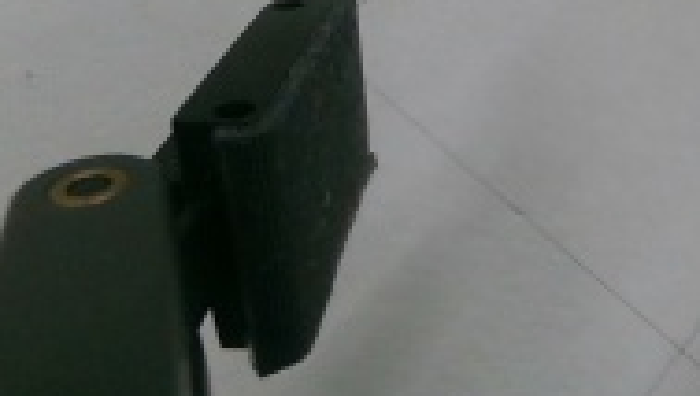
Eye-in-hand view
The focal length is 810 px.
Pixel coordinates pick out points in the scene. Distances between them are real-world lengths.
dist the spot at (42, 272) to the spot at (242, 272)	0.8 in
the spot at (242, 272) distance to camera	3.5 in
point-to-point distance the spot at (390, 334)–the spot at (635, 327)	1.7 in
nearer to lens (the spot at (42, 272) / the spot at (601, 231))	The spot at (42, 272)
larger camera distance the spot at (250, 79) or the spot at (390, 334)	The spot at (390, 334)
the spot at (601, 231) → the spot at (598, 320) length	0.7 in
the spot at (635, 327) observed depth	5.5 in
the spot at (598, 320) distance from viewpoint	5.5 in
